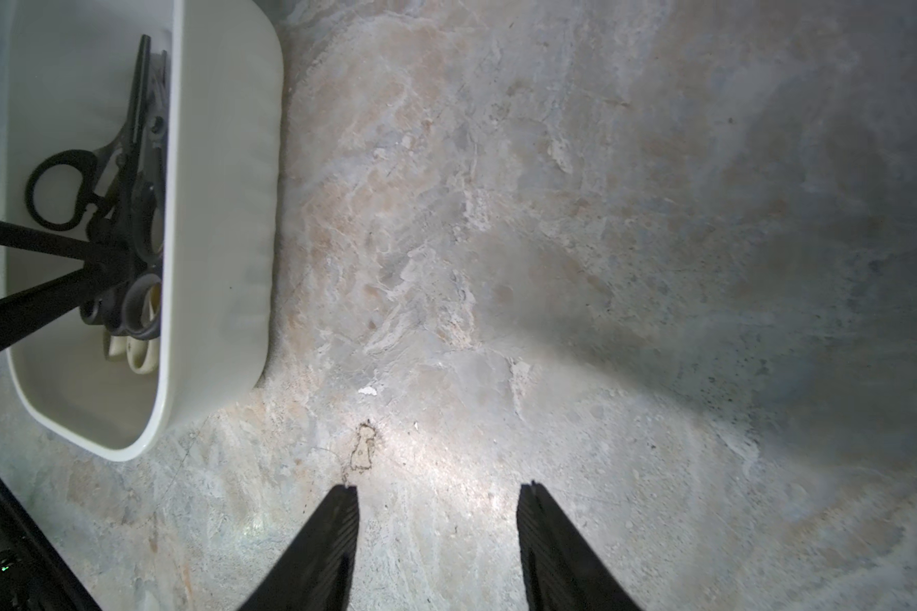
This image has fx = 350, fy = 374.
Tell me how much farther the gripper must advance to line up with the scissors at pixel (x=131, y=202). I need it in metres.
Around 0.142 m forward.
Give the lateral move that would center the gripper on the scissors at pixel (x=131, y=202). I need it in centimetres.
I'd say 17.7 cm left.
